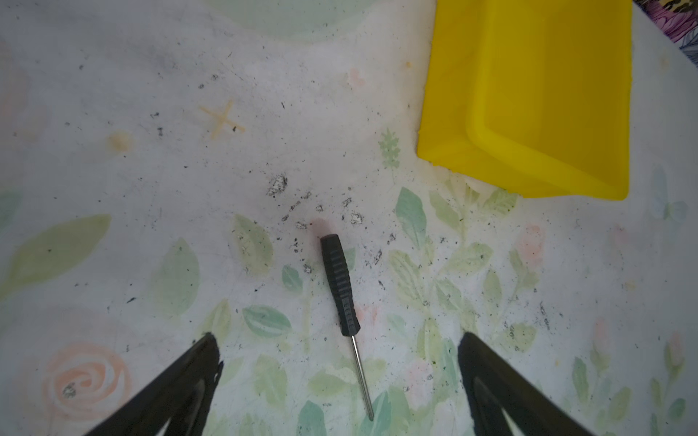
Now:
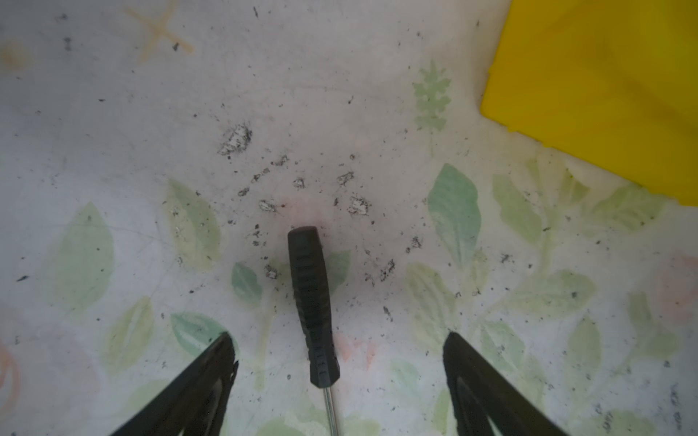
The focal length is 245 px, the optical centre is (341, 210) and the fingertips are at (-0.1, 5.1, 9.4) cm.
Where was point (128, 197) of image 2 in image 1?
[207, 230]
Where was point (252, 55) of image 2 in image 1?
[283, 131]
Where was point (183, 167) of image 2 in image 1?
[244, 206]
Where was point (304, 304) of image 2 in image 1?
[338, 283]
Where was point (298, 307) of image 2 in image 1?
[331, 287]
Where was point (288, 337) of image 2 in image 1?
[322, 311]
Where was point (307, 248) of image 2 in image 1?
[337, 246]
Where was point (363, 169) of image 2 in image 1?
[356, 195]
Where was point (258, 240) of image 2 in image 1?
[297, 248]
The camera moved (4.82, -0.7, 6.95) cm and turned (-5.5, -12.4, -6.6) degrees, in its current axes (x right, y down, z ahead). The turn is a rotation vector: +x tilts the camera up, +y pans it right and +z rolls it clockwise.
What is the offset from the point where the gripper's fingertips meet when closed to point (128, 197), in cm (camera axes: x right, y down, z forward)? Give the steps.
In image 1: (207, 230)
Lens distortion: small
Without the rotation = (207, 230) rotated by (5.5, 12.4, 6.6) degrees = (269, 194)
Disparity in x = 269 - 128 = 141 px
Pixels from centre = 269 - 341 = -72 px
Depth = (focal length · move right - pixels from centre · move ahead) / disparity = (245 · 4.82 - (-72) · 6.95) / 141 = (1180.9 - (-500.4)) / 141 = 1681.3 / 141 = 11.9 cm
Right of the camera = (x - centre x) · depth / focal length = (128 - 341) · 11.9 / 245 = -10.3 cm
Down from the camera = (y - centre y) · depth / focal length = (197 - 210) · 11.9 / 245 = -0.6 cm
From the fingertips = (right, down, depth) - fingertips = (-10.3, -0.6, 11.9) - (-0.1, 5.1, 9.4) = (-10.2, -5.7, 2.5) cm
Would closing now pinch that exact spot? no
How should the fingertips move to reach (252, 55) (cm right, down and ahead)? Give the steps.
In image 1: (283, 131)
Lens distortion: small
Without the rotation = (283, 131) rotated by (5.5, 12.4, 6.6) degrees = (347, 103)
Disparity in x = 347 - 252 = 95 px
Pixels from centre = 347 - 341 = 6 px
Depth = (focal length · move right - pixels from centre · move ahead) / disparity = (245 · 4.82 - 6 · 6.95) / 95 = (1180.9 - 41.7) / 95 = 1139.2 / 95 = 12.0 cm
Right of the camera ≈ -4.4 cm
Down from the camera ≈ -7.1 cm
From the fingertips = (right, down, depth) - fingertips = (-4.4, -7.1, 12.0) - (-0.1, 5.1, 9.4) = (-4.3, -12.2, 2.6) cm
Would closing now pinch that exact spot? no
